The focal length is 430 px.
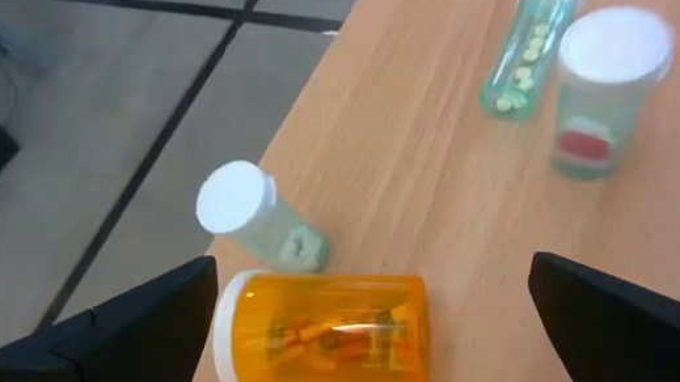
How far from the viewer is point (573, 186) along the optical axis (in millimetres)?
163

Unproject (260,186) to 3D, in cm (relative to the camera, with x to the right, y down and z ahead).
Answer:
(-2.6, -0.1, 13.7)

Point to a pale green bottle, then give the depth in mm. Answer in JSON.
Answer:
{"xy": [254, 216], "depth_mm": 133}

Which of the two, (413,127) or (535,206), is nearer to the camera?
(535,206)

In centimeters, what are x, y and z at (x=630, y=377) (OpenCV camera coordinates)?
(5.2, 3.3, 7.5)

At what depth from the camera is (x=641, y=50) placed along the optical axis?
0.377 feet

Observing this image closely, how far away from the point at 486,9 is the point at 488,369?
17.0 cm

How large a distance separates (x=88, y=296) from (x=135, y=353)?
1.723m

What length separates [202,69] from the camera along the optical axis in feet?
6.045

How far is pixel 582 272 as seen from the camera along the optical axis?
0.091 m

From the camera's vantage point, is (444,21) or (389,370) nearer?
(389,370)

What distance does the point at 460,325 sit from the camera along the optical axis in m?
0.154

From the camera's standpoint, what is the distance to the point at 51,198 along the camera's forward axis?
182.7 cm

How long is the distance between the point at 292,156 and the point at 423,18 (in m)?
0.101

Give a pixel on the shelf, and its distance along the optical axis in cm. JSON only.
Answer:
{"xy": [461, 209], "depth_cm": 17.3}

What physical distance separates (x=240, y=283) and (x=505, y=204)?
0.106 m

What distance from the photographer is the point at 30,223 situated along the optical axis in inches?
70.92

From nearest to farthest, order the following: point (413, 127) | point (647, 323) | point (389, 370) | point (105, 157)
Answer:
point (647, 323), point (389, 370), point (413, 127), point (105, 157)

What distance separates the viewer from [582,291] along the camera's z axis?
3.42 inches

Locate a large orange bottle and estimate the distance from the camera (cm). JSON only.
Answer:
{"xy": [320, 334], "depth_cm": 13.7}
